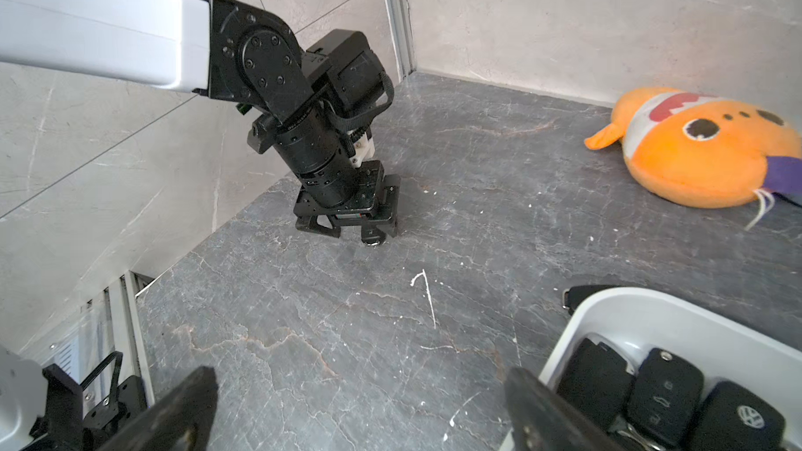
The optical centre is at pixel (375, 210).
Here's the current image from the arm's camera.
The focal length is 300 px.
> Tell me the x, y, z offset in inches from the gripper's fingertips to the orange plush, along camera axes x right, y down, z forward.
12.1, -4.0, 6.8
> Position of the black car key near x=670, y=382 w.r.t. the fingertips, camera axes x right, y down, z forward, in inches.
9.2, 2.8, 5.2
